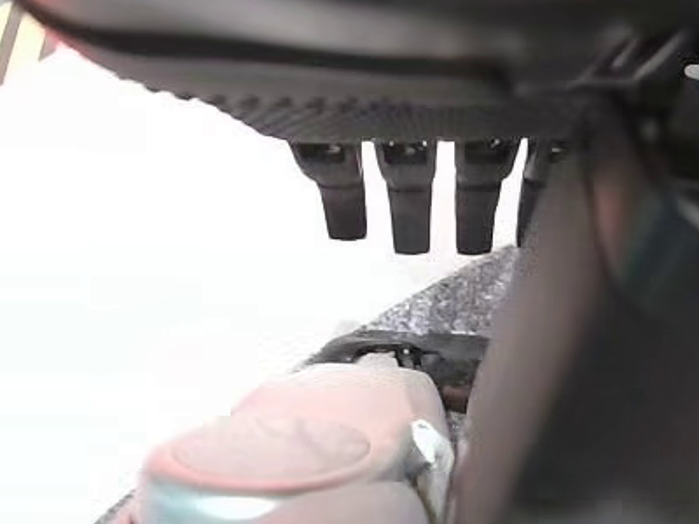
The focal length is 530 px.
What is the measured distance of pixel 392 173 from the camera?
0.153 metres

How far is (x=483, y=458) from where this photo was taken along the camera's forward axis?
0.229 feet

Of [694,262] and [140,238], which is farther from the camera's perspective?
[140,238]

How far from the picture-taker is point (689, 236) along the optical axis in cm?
4.1

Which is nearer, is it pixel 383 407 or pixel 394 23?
pixel 394 23

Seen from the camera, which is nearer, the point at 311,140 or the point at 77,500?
the point at 311,140

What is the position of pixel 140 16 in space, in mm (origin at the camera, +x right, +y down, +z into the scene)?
(-20, -24, 57)

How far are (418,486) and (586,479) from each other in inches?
5.51

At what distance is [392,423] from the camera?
0.216 meters

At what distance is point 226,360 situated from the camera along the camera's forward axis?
0.524 metres

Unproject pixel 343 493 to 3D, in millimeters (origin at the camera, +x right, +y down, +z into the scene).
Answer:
(-1, 68, 157)

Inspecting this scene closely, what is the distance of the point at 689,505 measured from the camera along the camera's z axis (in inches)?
2.10

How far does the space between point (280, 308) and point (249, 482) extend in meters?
0.372

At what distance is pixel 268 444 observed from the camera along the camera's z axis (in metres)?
0.182

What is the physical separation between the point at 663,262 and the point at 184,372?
1.722 feet

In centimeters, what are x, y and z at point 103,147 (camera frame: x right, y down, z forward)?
(-23.0, -11.0, 57.2)

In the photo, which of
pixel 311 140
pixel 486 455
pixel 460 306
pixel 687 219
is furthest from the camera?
pixel 460 306

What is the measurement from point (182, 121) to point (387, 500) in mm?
486

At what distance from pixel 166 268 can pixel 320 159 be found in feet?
1.462

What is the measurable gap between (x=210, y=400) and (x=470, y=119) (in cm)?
49.3

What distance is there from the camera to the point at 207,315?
1.747 ft

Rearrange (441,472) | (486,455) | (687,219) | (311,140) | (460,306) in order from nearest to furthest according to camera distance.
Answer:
(687,219)
(486,455)
(311,140)
(441,472)
(460,306)

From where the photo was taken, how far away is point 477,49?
0.051 meters
